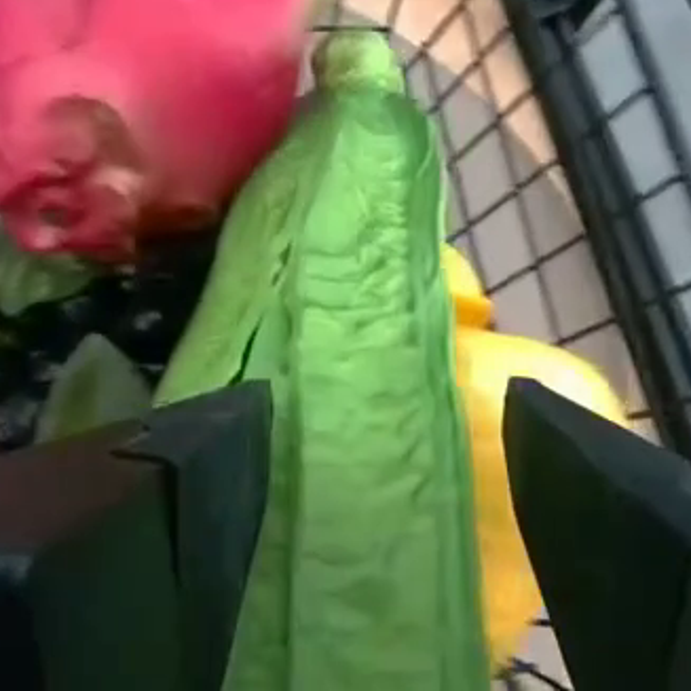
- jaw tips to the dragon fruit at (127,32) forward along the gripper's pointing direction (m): 0.082
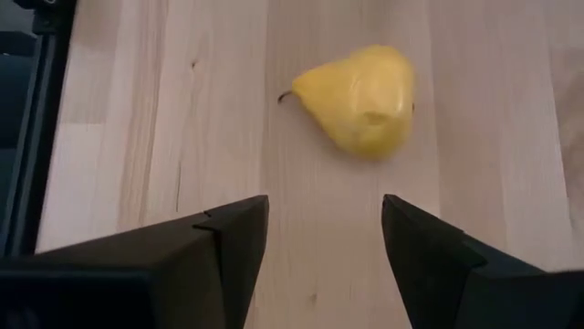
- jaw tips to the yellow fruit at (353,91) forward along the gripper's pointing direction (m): 0.101
